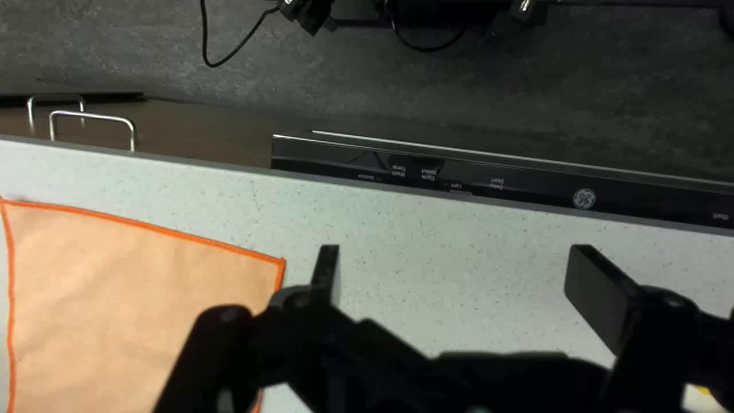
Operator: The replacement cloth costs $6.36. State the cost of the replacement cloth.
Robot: $6.36
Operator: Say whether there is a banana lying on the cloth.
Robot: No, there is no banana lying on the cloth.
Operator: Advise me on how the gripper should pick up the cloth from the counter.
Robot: Pinch a corner of the cloth between the fingers and lift it slowly so it doesn't bunch up or drag.
Operator: Checking: how far is the towel located at (114,299) from my camera right now (m)? No need to be exact.
Robot: Looks like 0.43 m.
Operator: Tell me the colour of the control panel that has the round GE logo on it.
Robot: The control panel is black.
